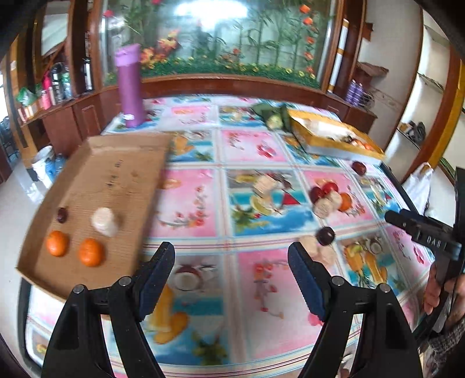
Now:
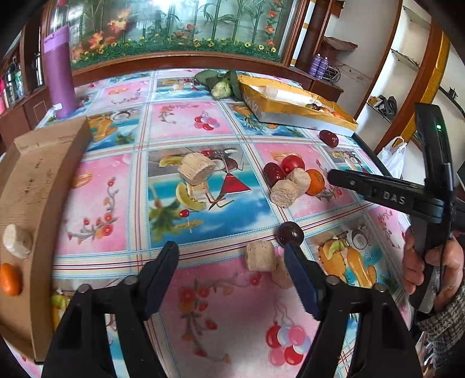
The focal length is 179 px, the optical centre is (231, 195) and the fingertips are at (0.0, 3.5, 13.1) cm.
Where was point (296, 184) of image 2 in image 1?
[332, 202]
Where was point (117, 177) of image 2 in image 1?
[204, 186]
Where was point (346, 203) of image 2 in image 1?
[368, 220]
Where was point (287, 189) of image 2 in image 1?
[325, 205]
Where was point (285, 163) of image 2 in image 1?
[324, 187]
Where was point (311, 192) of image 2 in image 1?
[342, 209]
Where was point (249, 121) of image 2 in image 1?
[298, 152]
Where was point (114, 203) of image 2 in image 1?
[204, 204]
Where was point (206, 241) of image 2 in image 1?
[272, 235]
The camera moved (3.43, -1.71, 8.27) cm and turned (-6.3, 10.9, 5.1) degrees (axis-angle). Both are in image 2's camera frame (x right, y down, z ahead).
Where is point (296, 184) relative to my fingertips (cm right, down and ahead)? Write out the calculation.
Same point in image 1: (332, 202)
Lens distortion: too large to triangulate
Depth ≈ 18.1 cm
Right of the camera ≈ 6.9 cm
Down from the camera ≈ -1.2 cm
Offset = (right, down, depth) - fingertips = (6.9, -1.2, 18.1) - (0.0, 3.5, 13.1) = (6.9, -4.7, 5.0) cm
Between the fingers? no
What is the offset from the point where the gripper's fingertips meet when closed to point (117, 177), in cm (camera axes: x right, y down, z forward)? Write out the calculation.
Same point in image 1: (204, 186)
Lens distortion: too large to triangulate
Depth ≈ 17.3 cm
Right of the camera ≈ -13.0 cm
Down from the camera ≈ -2.1 cm
Offset = (right, down, depth) - fingertips = (-13.0, -2.1, 17.3) - (0.0, 3.5, 13.1) = (-13.0, -5.6, 4.2) cm
Between the fingers? no
